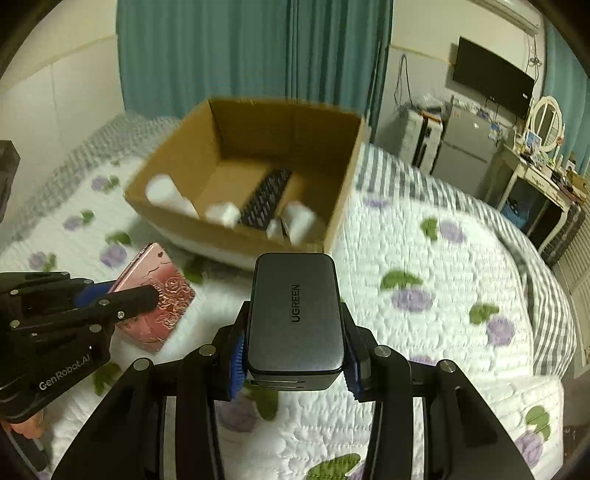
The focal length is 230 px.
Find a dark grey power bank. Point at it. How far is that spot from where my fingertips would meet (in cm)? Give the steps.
Where the fingertips would meet: at (296, 310), depth ≈ 12.9 cm
Dark grey power bank: at (295, 329), depth ≈ 8.3 cm
Forward = object depth - fingertip depth = 8.3 - 12.9 = -4.6 cm
Right of the fingertips ≈ -0.1 cm
Down from the fingertips ≈ -0.5 cm
Total distance = sqrt(forward^2 + right^2 + down^2) = sqrt((-4.6)^2 + (-0.1)^2 + (-0.5)^2) = 4.6 cm
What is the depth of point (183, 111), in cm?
106.4
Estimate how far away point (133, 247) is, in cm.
25.6
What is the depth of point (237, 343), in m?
0.078
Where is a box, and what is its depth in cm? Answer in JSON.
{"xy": [224, 147], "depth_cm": 33.6}
